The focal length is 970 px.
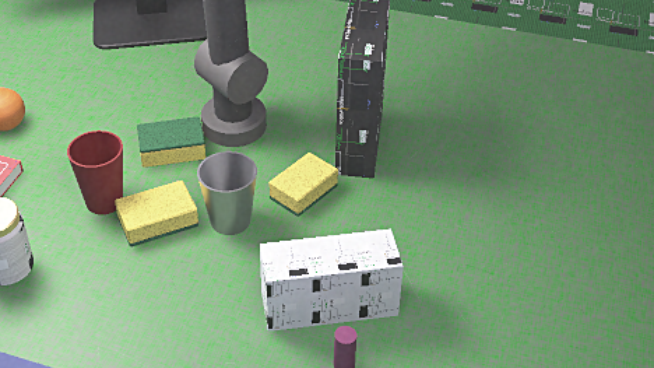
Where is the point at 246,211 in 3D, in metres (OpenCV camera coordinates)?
(-0.112, 0.039, 1.356)

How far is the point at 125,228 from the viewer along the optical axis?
135.1 cm

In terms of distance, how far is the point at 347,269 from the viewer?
1.209m

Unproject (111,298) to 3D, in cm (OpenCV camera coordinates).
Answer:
(-28.8, 15.4, 128.9)

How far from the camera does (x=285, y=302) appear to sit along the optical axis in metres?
1.224

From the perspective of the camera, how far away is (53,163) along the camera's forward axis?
148.1 centimetres

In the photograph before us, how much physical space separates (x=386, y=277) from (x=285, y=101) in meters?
0.474

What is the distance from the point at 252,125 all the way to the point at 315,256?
347 mm

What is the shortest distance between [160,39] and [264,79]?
328mm

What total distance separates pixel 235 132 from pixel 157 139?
0.121 m

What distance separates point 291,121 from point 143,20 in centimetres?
39.1

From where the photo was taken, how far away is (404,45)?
5.644ft

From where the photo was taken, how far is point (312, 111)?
158.3 cm

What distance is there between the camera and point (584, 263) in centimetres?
135.6

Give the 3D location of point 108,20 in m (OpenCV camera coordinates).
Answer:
(-0.402, -0.301, 1.750)

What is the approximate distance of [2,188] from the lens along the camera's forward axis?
1422 millimetres

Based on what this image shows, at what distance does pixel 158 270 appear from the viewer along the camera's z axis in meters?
1.327
